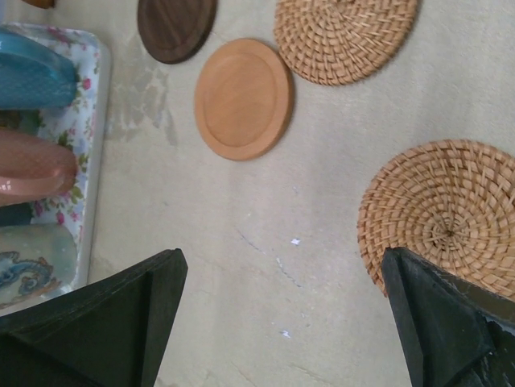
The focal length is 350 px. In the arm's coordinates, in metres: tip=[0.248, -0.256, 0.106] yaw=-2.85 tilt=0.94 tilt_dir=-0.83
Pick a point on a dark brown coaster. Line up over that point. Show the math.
Dark brown coaster: at (174, 20)
Spot straight below the gripper: (360, 233)
Error right in the image ≈ -0.157 m
Error up in the image ≈ 0.168 m
Image right, in the arm's axes = (cos(yaw), sin(yaw)) = (cos(-2.85), sin(-2.85)) = (-0.958, -0.287)
Image up, in the arm's axes = (-sin(yaw), cos(yaw)) = (0.287, -0.958)
Move = error right × image right + error up × image up = -0.157 × (-0.958, -0.287) + 0.168 × (0.287, -0.958) = (0.199, -0.116) m
New position = tip + move = (0.248, -0.256) + (0.199, -0.116) = (0.447, -0.372) m
Length of the move = √(0.199² + (-0.116)²) = 0.230 m
Already lined up (within 0.02 m)? 0.230 ≥ 0.02, so no
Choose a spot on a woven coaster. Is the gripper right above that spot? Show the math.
Woven coaster: at (455, 205)
Spot straight below the gripper: (360, 233)
Error right in the image ≈ 0.058 m
Error up in the image ≈ 0.019 m
Image right, in the arm's axes = (cos(yaw), sin(yaw)) = (cos(-2.85), sin(-2.85)) = (-0.958, -0.287)
Image up, in the arm's axes = (-sin(yaw), cos(yaw)) = (0.287, -0.958)
Move = error right × image right + error up × image up = 0.058 × (-0.958, -0.287) + 0.019 × (0.287, -0.958) = (-0.050, -0.035) m
New position = tip + move = (0.248, -0.256) + (-0.050, -0.035) = (0.198, -0.291) m
Length of the move = √((-0.050)² + (-0.035)²) = 0.061 m
Lined up (within 0.02 m)? 0.061 ≥ 0.02, so no
